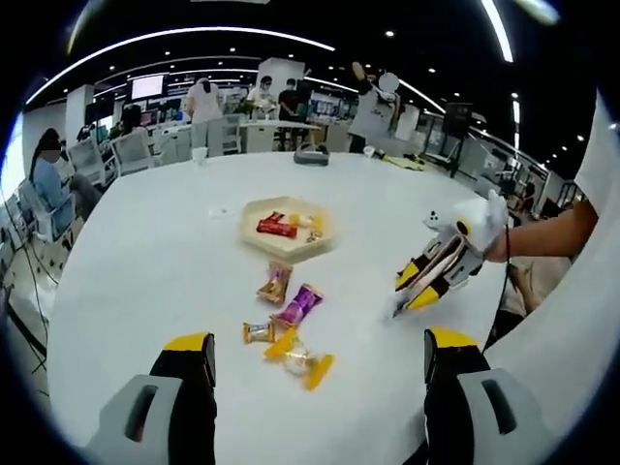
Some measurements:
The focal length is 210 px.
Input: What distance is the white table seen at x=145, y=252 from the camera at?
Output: Around 12.3 inches.
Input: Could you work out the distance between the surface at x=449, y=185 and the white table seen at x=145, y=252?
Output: I'd say 65.5 inches.
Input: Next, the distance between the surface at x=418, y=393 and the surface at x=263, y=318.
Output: Looks like 9.5 inches.
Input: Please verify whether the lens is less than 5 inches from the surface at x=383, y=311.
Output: no
